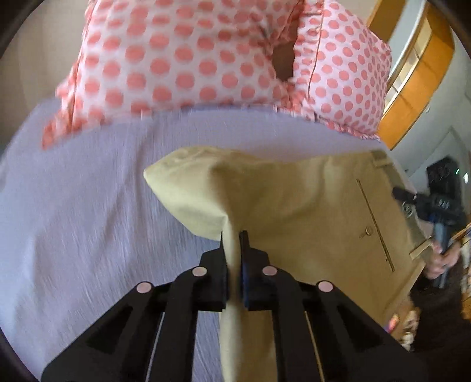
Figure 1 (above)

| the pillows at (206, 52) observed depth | 21.9 cm |
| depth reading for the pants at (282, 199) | 17.5 cm |
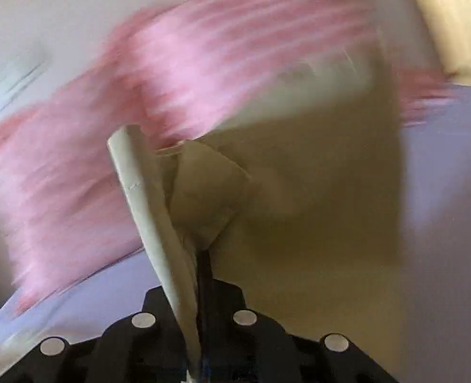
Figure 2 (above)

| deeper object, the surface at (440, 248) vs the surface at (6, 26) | The surface at (6, 26) |
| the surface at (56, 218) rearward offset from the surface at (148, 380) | 43.0 cm |
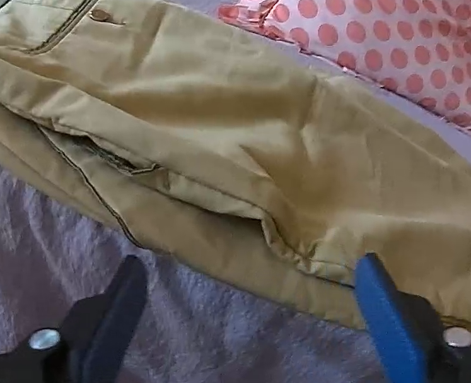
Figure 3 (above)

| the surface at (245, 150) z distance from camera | 18.8 cm |
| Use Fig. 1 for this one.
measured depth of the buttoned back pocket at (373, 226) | 18.3 cm |
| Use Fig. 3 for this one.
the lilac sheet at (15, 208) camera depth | 14.9 cm |
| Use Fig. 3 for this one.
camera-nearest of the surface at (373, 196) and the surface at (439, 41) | The surface at (373, 196) |
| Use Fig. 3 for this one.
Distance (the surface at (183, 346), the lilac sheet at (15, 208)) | 10.4 cm |
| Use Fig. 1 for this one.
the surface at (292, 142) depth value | 28.7 cm |
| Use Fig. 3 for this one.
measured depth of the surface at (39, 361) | 6.7 cm |
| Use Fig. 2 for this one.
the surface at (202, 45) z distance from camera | 42.0 cm |
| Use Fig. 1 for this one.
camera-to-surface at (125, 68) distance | 17.4 cm |
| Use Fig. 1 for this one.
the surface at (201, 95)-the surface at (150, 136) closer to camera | The surface at (150, 136) |
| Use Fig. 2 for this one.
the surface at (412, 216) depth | 24.7 cm |
